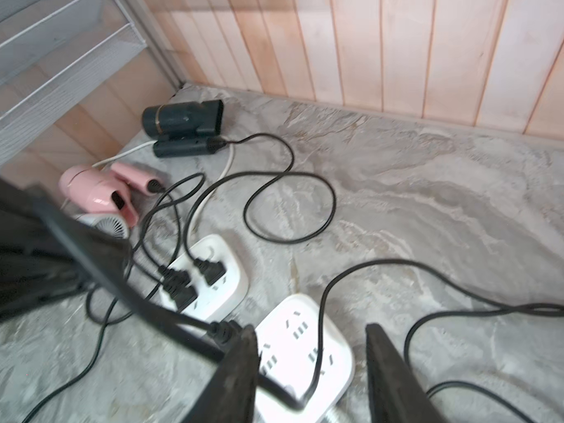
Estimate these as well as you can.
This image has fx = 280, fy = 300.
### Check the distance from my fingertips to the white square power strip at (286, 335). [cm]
The gap is 21.7cm.

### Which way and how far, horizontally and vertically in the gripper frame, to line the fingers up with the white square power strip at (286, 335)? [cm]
Shift 2.9cm to the left and 17.3cm down.

